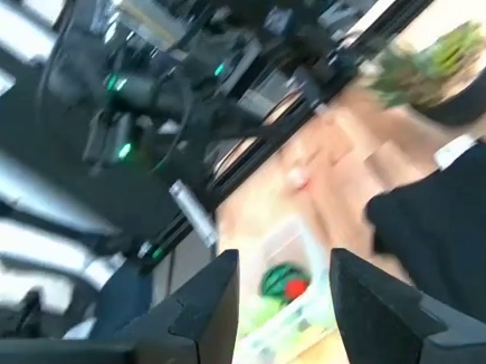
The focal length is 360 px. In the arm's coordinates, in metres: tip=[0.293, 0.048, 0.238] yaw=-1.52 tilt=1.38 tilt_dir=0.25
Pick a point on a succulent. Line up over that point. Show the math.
Succulent: pixel (416, 72)
Going straight down, the gripper lands: below the picture
Offset right in the picture ~ 0.085 m
Offset up in the picture ~ 0.316 m
Picture right, in the arm's axes = (cos(yaw), sin(yaw)) = (cos(-1.52), sin(-1.52)) = (0.051, -0.999)
Picture up, in the arm's axes = (-sin(yaw), cos(yaw)) = (0.999, 0.051)
Move = offset right * picture right + offset up * picture up = 0.085 * (0.051, -0.999) + 0.316 * (0.999, 0.051) = (0.320, -0.069) m
New position = tip + move = (0.293, 0.048) + (0.320, -0.069) = (0.613, -0.021) m
Distance to move = sqrt(0.320**2 + (-0.069)**2) = 0.327 m
Lined up before moving (within 0.02 m)? 0.327 >= 0.02, so no
